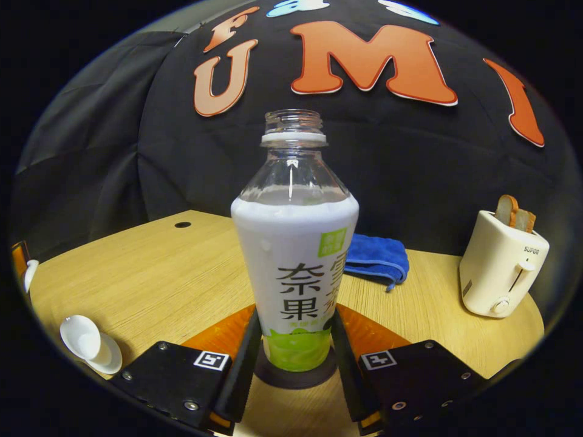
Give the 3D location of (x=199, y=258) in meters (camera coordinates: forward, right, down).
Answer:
(0.348, -0.183, 0.088)

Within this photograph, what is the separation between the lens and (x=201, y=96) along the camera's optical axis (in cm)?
43.1

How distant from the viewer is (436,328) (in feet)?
0.525

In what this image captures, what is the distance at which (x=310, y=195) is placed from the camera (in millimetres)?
72

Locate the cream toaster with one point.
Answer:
(501, 264)

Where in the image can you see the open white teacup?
(83, 340)

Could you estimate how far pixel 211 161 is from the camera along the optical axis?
0.490m

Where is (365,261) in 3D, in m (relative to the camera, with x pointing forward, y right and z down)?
(0.291, 0.120, 0.078)

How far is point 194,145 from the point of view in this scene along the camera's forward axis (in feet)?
1.618

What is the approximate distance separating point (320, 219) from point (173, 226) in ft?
1.871

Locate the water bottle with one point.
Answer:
(296,243)

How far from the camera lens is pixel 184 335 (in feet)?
0.537

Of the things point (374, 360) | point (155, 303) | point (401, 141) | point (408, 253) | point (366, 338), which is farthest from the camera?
point (408, 253)

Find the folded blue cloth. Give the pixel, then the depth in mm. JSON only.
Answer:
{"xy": [378, 257], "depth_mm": 294}

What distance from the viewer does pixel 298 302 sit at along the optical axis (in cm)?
8.6

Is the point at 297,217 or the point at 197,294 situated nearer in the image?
the point at 297,217

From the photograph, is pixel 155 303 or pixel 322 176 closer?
pixel 322 176

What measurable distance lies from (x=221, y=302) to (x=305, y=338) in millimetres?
177

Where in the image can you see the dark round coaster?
(293,378)

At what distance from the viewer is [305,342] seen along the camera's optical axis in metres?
0.101

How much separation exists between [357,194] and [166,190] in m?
0.671

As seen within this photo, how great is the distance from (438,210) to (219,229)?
51.0 cm
